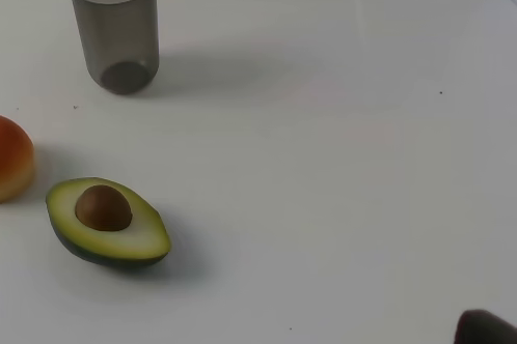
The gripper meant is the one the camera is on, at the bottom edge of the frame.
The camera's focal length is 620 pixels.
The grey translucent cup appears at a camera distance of 49 cm.
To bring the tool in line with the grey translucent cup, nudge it left.
